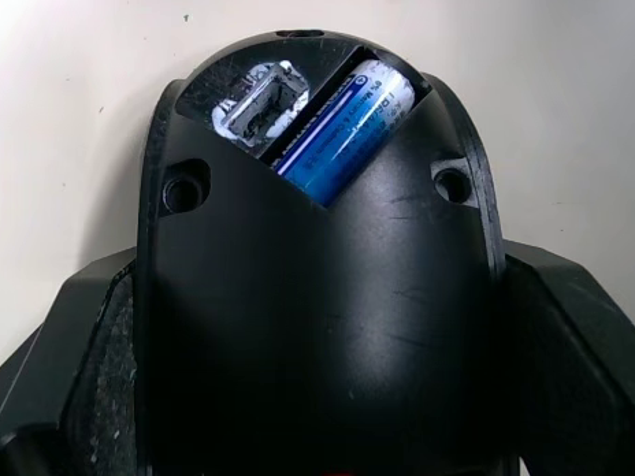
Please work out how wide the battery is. 11 millimeters.
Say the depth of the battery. 85 millimeters.
